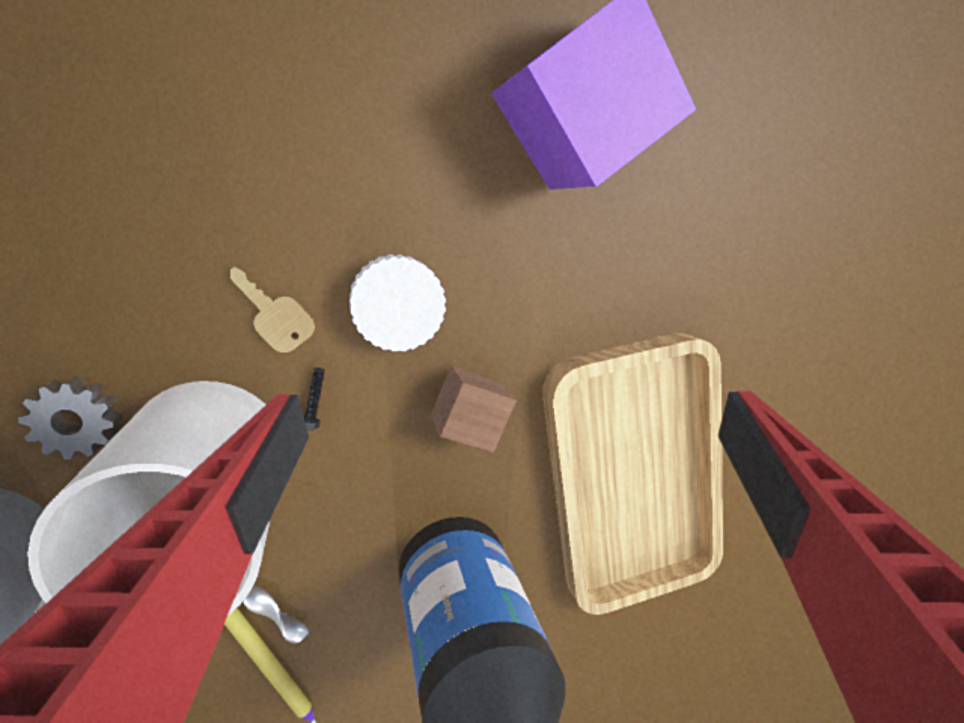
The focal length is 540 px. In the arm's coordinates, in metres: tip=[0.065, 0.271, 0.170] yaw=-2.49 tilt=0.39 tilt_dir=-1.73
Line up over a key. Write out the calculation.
Key: pixel (276, 315)
Where the gripper would land: (425, 310)
Error right in the image ≈ -0.073 m
Error up in the image ≈ 0.000 m
Image right, in the arm's axes = (cos(yaw), sin(yaw)) = (cos(-2.49), sin(-2.49)) = (-0.795, -0.606)
Image up, in the arm's axes = (-sin(yaw), cos(yaw)) = (0.606, -0.795)
Move = error right × image right + error up × image up = -0.073 × (-0.795, -0.606) + 0.000 × (0.606, -0.795) = (0.058, 0.044) m
Goal = tip + move = (0.065, 0.271) + (0.058, 0.044) = (0.123, 0.315) m
Distance to move = √(0.058² + 0.044²) = 0.073 m
Lined up already (within 0.02 m)? 0.073 ≥ 0.02, so no
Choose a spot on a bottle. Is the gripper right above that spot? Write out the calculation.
Bottle: pixel (475, 630)
Where the gripper would land: (425, 310)
Error right in the image ≈ 0.004 m
Error up in the image ≈ -0.133 m
Image right, in the arm's axes = (cos(yaw), sin(yaw)) = (cos(-2.49), sin(-2.49)) = (-0.795, -0.606)
Image up, in the arm's axes = (-sin(yaw), cos(yaw)) = (0.606, -0.795)
Move = error right × image right + error up × image up = 0.004 × (-0.795, -0.606) + (-0.133) × (0.606, -0.795) = (-0.084, 0.103) m
Goal = tip + move = (0.065, 0.271) + (-0.084, 0.103) = (-0.019, 0.374) m
Distance to move = √((-0.084)² + 0.103²) = 0.133 m
Lined up (within 0.02 m)? 0.133 ≥ 0.02, so no
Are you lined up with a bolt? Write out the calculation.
Bolt: pixel (314, 399)
Where the gripper would land: (425, 310)
Error right in the image ≈ -0.060 m
Error up in the image ≈ -0.045 m
Image right, in the arm's axes = (cos(yaw), sin(yaw)) = (cos(-2.49), sin(-2.49)) = (-0.795, -0.606)
Image up, in the arm's axes = (-sin(yaw), cos(yaw)) = (0.606, -0.795)
Move = error right × image right + error up × image up = -0.060 × (-0.795, -0.606) + (-0.045) × (0.606, -0.795) = (0.020, 0.072) m
Goal = tip + move = (0.065, 0.271) + (0.020, 0.072) = (0.085, 0.343) m
Distance to move = √(0.020² + 0.072²) = 0.075 m
Lined up (within 0.02 m)? 0.075 ≥ 0.02, so no
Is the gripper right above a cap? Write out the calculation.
Cap: pixel (396, 303)
Where the gripper would land: (425, 310)
Error right in the image ≈ -0.014 m
Error up in the image ≈ 0.005 m
Image right, in the arm's axes = (cos(yaw), sin(yaw)) = (cos(-2.49), sin(-2.49)) = (-0.795, -0.606)
Image up, in the arm's axes = (-sin(yaw), cos(yaw)) = (0.606, -0.795)
Move = error right × image right + error up × image up = -0.014 × (-0.795, -0.606) + 0.005 × (0.606, -0.795) = (0.014, 0.005) m
Goal = tip + move = (0.065, 0.271) + (0.014, 0.005) = (0.079, 0.276) m
Distance to move = √(0.014² + 0.005²) = 0.015 m
Lined up (within 0.02 m)? 0.015 < 0.02, so yes
